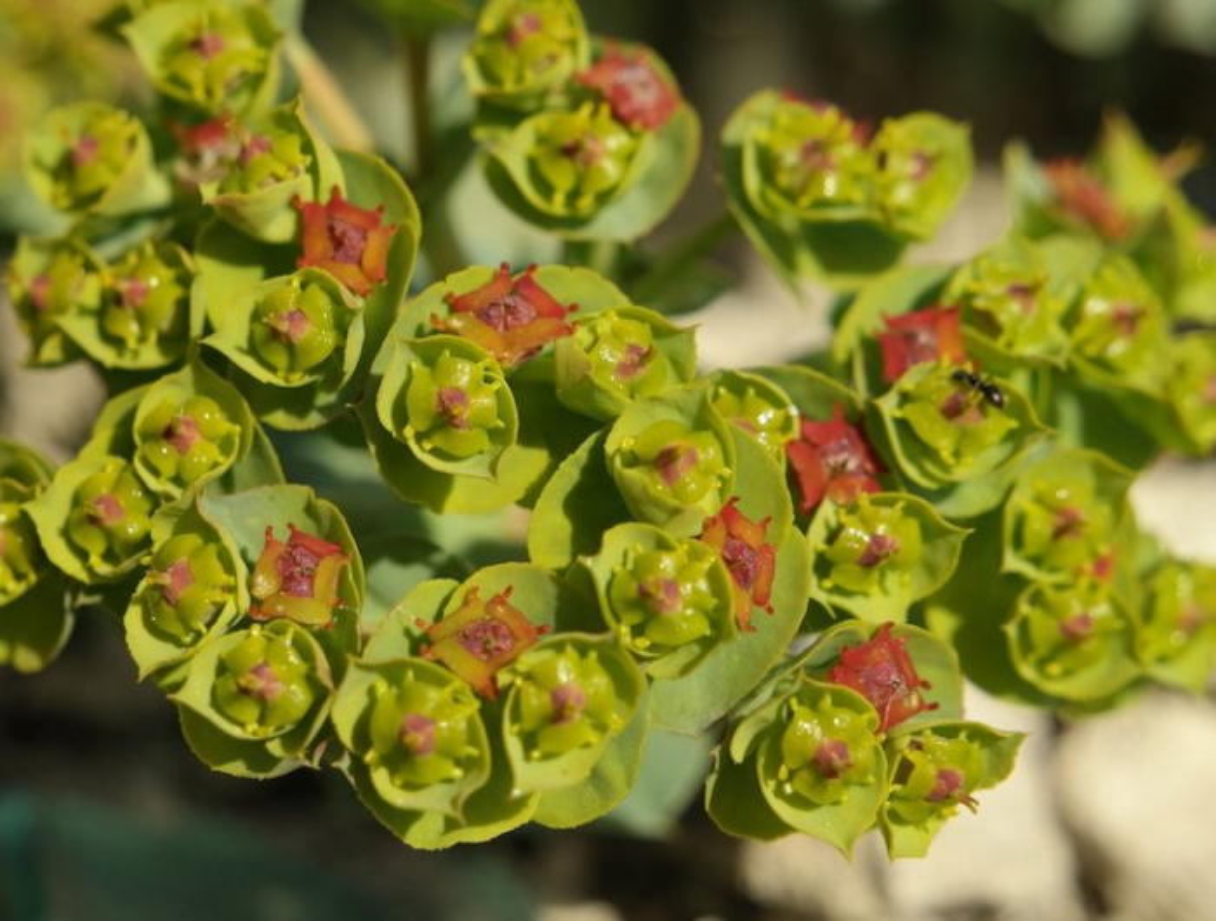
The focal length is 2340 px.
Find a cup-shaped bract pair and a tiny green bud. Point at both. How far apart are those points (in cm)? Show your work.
Cup-shaped bract pair: pixel (838, 183), depth ≈ 16.5 cm
Tiny green bud: pixel (422, 730), depth ≈ 13.9 cm
Gap across the image ≈ 4.5 cm
Depth gap = 16.5 - 13.9 = 2.6 cm
Total distance = √(gap across the image² + depth gap²) = √(4.5² + 2.6²) = 5.2 cm
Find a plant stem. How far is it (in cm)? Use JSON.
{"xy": [426, 159], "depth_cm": 18.9}
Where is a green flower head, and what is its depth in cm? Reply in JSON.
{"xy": [810, 162], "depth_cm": 16.5}
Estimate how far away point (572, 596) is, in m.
0.14
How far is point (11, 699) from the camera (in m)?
0.25
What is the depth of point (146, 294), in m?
0.16
